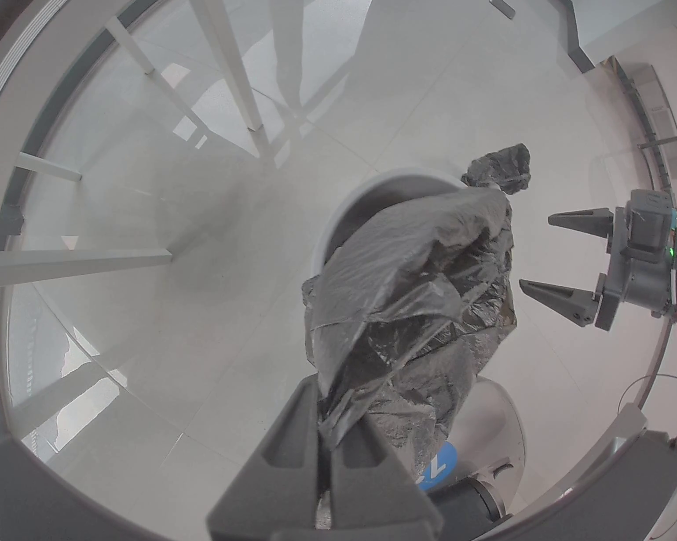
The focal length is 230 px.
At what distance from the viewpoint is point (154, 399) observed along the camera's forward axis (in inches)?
16.30

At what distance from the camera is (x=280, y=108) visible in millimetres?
398

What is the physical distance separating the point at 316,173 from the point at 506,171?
366mm

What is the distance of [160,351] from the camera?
40.7 centimetres

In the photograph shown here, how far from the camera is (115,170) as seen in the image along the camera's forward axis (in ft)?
1.130

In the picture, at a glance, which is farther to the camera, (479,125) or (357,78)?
(479,125)

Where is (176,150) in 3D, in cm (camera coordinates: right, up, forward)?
(-33.7, 25.2, 37.0)

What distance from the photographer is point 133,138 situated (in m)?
0.344

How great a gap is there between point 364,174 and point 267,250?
24.8 cm

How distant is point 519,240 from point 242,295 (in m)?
0.694

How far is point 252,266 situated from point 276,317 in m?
0.112

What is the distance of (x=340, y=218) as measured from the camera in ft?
0.666

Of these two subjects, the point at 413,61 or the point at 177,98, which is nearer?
the point at 177,98

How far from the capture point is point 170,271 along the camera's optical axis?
1.297 ft

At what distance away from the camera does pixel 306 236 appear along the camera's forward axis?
1.426ft

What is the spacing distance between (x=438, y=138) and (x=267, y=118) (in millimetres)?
385

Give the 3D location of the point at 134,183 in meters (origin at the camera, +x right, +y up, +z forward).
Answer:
(-0.442, 0.189, 0.359)

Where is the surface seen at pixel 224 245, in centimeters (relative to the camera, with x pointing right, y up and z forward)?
(-22.2, 4.7, 41.0)

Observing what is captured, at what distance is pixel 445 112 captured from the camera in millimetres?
456

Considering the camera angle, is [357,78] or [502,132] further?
[502,132]

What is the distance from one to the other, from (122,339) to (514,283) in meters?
1.000
